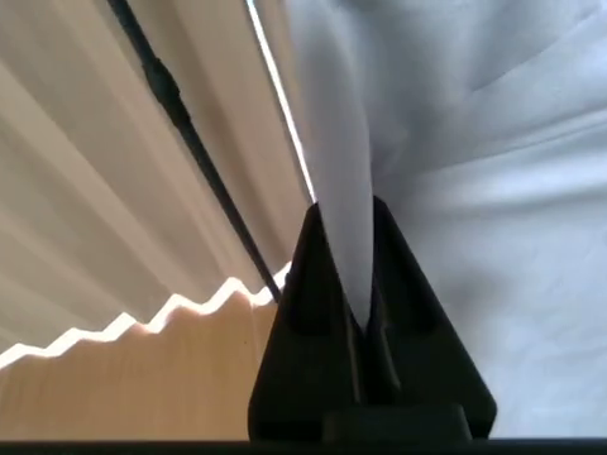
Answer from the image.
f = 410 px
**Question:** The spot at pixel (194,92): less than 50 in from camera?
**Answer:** Yes.

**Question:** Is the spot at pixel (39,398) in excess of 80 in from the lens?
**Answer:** No.

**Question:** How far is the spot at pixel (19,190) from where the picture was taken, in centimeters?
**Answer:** 80.7 cm.

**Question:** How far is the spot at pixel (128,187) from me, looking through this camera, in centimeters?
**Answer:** 86.6 cm.

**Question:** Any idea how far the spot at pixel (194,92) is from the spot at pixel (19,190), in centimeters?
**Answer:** 39.3 cm.

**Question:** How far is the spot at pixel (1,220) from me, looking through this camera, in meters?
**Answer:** 0.858 m.

